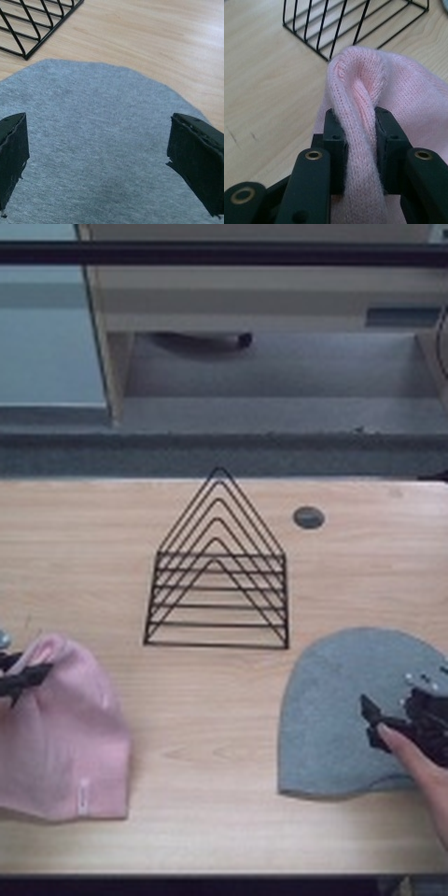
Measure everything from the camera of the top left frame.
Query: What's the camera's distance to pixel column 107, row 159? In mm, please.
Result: Estimated at 160 millimeters.
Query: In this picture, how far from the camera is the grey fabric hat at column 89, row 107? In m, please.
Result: 0.185 meters from the camera.
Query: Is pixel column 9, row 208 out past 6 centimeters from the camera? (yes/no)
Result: yes
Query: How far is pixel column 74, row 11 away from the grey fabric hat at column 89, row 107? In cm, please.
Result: Roughly 17.9 centimeters.
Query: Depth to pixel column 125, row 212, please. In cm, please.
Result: Roughly 14.2 centimeters from the viewpoint.
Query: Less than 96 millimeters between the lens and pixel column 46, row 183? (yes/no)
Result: no
